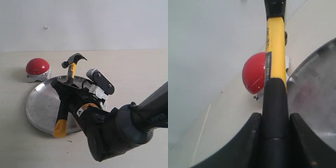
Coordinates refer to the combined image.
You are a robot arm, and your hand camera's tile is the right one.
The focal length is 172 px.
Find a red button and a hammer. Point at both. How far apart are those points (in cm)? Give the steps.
Red button: pixel (253, 73), depth ~ 32.6 cm
Hammer: pixel (276, 52), depth ~ 12.7 cm
Offset across the image ~ 4.2 cm
Depth offset = 32.6 - 12.7 = 19.9 cm
Straight-line distance = sqrt(offset across the image**2 + depth offset**2) = sqrt(4.2**2 + 19.9**2) = 20.3 cm
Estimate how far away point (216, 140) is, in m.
0.54
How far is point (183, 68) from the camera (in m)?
0.64
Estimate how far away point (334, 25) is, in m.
0.30
